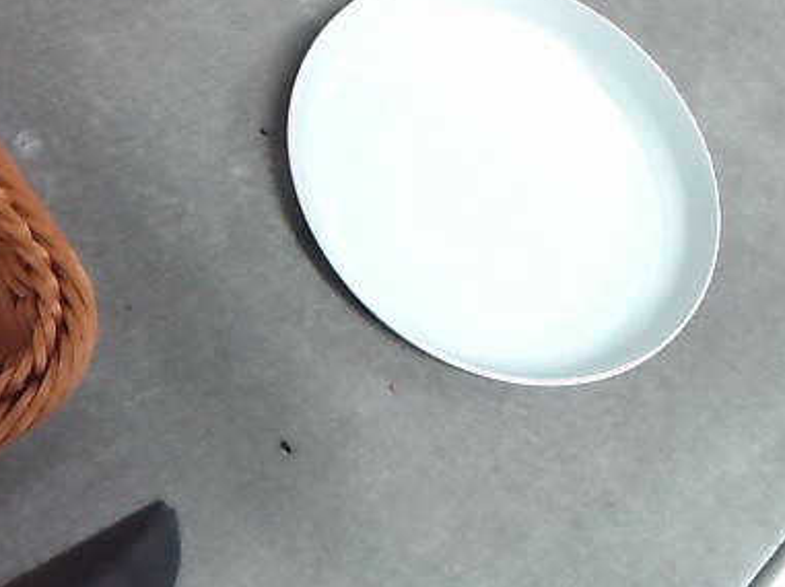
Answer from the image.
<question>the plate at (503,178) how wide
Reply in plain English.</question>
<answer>The plate at (503,178) measures 18.8 centimetres across.</answer>
